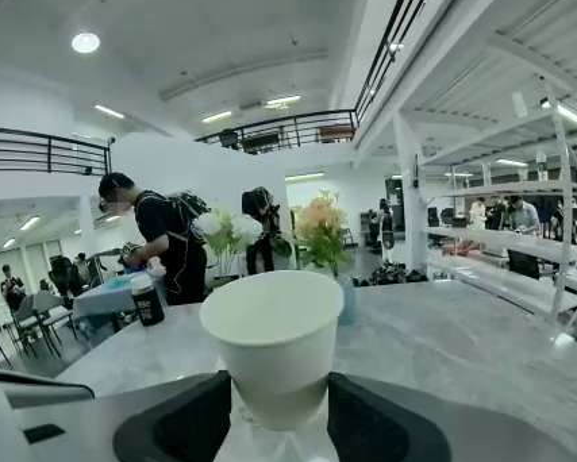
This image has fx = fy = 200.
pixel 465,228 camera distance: 2080 mm
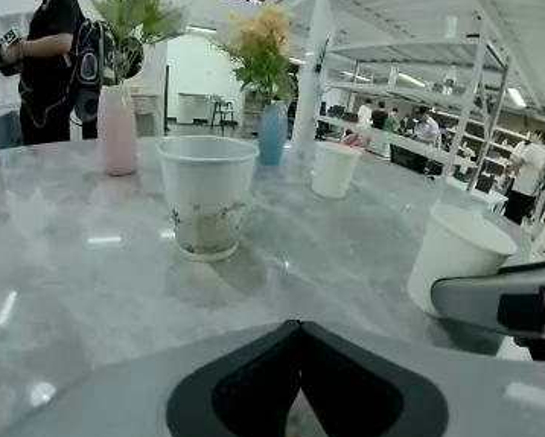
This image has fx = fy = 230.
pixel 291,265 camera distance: 194 mm
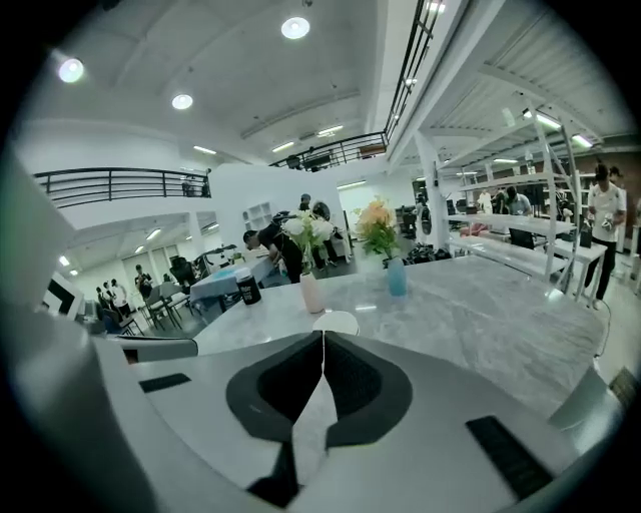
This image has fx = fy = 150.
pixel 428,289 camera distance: 425 mm
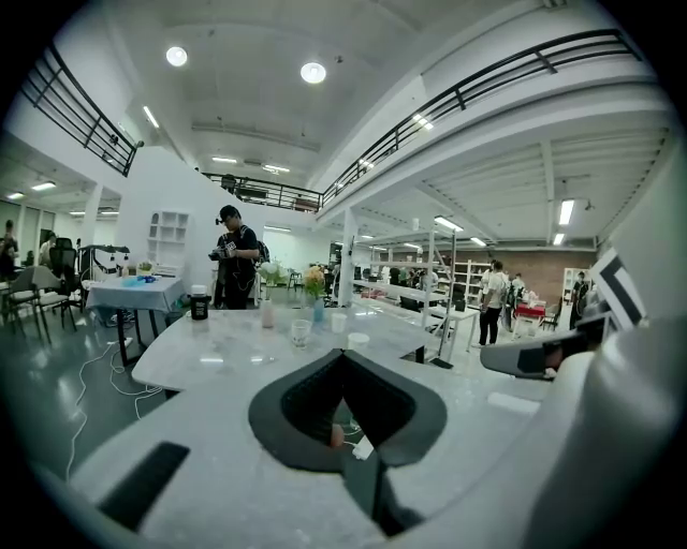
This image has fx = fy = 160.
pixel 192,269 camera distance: 2774 mm
